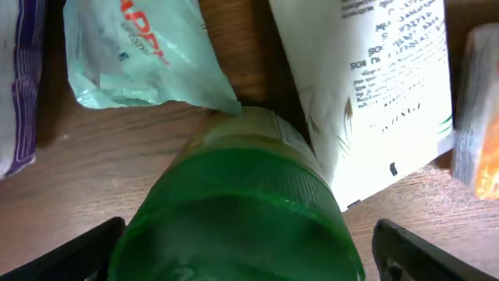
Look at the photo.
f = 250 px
1. In the camera view, does sliding the mint-green soft packet @ [140, 55] toward the green-capped plastic bottle @ [234, 211] mean moving it left or right?
[A] left [B] right
B
2. Would it be a mistake to describe the orange pack as being to the right of the mint-green soft packet @ [140, 55] in this photo?
[A] no [B] yes
A
3. If you slide a sheet of paper up over the printed photo from its bottom edge, which of the orange pack or the mint-green soft packet @ [140, 55] gets hidden first?
[A] the orange pack [B] the mint-green soft packet
A
4. After mirroring the image left-to-right, which would appear higher, the green-capped plastic bottle @ [234, 211] or the orange pack?
[A] the green-capped plastic bottle [B] the orange pack
B
5. If this photo were mirrored horizontally, which would appear on the right, the green-capped plastic bottle @ [234, 211] or the orange pack?
[A] the green-capped plastic bottle [B] the orange pack
A
6. In the camera image, which side of the white printed pouch, right or left, is the one nearer the gripper?
[A] right [B] left
B
